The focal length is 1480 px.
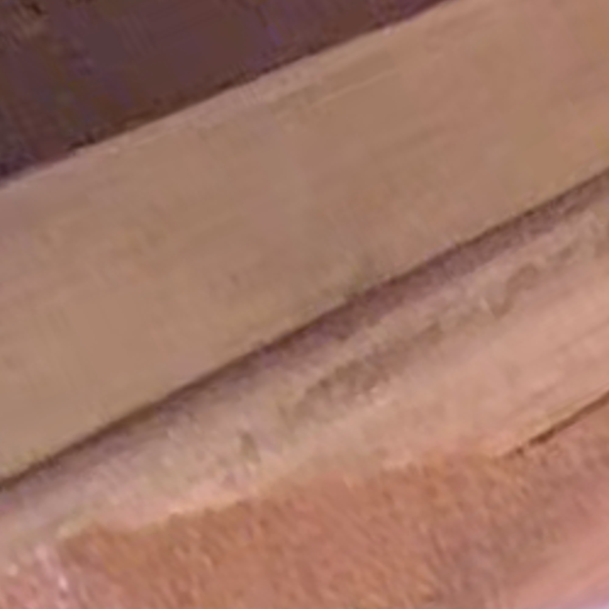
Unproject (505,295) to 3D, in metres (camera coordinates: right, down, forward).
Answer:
(0.108, -0.005, 0.792)

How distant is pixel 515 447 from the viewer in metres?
0.789

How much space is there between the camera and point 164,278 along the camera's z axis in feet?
2.210

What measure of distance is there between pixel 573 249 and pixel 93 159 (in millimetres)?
287

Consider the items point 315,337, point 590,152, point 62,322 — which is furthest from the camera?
point 590,152

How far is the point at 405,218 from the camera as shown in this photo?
29.37 inches

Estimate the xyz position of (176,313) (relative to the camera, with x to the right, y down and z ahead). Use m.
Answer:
(-0.057, 0.004, 0.676)

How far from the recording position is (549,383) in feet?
2.649

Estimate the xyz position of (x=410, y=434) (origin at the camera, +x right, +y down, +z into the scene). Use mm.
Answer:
(55, 68, 766)

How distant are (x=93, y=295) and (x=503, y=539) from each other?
253 millimetres

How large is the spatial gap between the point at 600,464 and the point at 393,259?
173 millimetres

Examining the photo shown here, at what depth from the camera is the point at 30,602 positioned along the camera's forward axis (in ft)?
2.173

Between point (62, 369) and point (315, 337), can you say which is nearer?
point (62, 369)

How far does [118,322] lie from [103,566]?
0.112 m

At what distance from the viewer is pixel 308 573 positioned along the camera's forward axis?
0.710m

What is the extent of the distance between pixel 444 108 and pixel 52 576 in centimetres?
30.7

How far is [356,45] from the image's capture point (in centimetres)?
75.0

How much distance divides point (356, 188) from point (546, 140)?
131mm

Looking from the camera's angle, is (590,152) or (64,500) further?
(590,152)

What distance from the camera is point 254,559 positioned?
704mm

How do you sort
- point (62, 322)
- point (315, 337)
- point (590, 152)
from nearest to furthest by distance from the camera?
1. point (62, 322)
2. point (315, 337)
3. point (590, 152)

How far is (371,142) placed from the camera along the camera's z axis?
74.4cm

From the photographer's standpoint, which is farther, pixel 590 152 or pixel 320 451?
pixel 590 152
